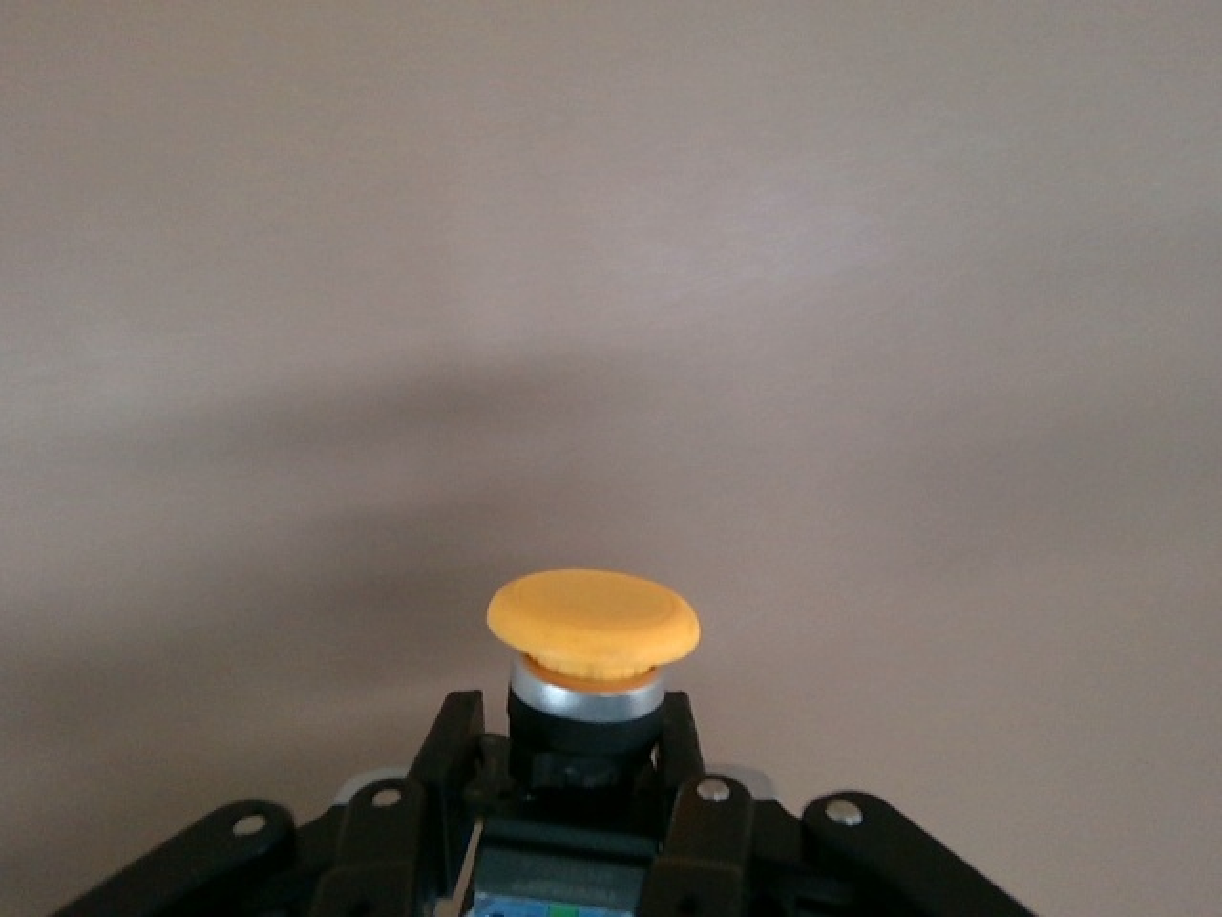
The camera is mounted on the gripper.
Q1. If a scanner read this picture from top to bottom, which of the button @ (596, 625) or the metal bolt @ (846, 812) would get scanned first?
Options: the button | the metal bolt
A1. the button

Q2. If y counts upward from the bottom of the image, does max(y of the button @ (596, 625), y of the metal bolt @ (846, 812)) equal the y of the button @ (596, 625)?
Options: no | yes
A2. yes

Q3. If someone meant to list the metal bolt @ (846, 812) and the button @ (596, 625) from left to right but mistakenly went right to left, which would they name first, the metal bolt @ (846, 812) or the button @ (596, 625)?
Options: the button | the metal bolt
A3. the metal bolt

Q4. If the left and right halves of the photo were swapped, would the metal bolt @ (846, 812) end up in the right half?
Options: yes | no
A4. no

